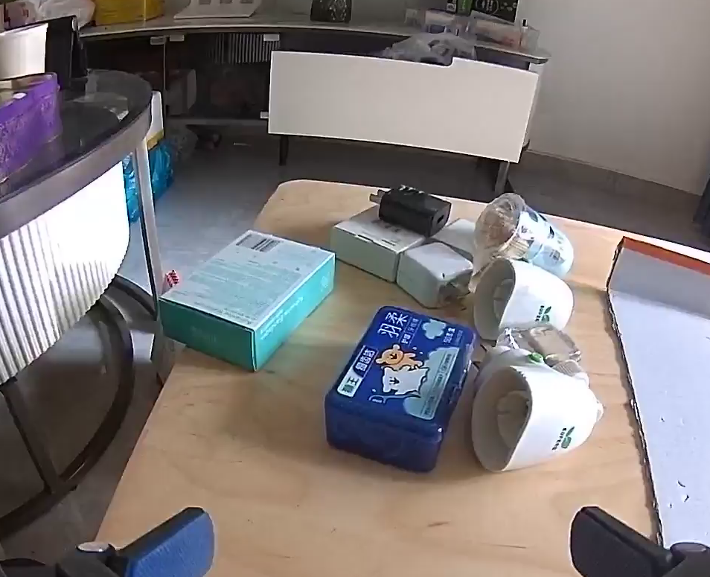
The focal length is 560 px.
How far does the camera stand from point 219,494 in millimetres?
242

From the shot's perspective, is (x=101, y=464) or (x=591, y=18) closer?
(x=101, y=464)

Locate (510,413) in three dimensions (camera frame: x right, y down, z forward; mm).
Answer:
(74, 58, 253)

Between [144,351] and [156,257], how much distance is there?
0.155 metres

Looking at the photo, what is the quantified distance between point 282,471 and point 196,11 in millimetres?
1543

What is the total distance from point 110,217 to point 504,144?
92.5 centimetres

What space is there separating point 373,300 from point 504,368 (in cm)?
14.5

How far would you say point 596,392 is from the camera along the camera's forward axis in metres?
0.320

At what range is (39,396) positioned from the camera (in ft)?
2.516

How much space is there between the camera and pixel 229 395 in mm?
297

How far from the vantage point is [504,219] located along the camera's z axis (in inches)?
15.24

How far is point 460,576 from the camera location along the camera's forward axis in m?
0.212

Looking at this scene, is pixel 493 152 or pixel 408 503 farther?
pixel 493 152

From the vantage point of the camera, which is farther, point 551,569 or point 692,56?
point 692,56

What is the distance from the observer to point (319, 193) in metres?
0.529

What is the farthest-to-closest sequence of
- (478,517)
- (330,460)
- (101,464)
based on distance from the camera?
1. (101,464)
2. (330,460)
3. (478,517)

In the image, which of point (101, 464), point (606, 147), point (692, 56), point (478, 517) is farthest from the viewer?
point (606, 147)

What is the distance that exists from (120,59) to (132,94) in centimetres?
87.7

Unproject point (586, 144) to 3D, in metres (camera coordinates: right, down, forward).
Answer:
(0.726, -0.487, 1.646)

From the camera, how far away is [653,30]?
4.529ft

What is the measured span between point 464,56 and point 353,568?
120.2 cm

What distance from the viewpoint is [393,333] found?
0.983ft

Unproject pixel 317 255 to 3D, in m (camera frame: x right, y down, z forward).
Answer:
(-0.025, -0.022, 0.366)
